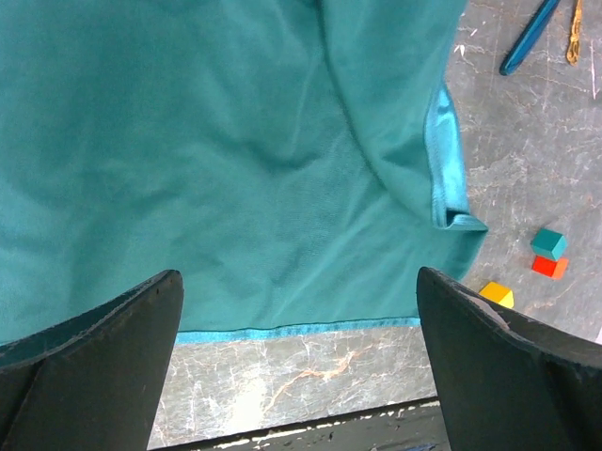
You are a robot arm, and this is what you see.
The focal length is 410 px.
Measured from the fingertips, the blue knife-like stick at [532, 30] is 34.4cm away.
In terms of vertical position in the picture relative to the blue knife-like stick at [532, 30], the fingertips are further down.
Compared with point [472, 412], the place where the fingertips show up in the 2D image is higher.
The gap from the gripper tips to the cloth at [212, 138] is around 11.8cm.
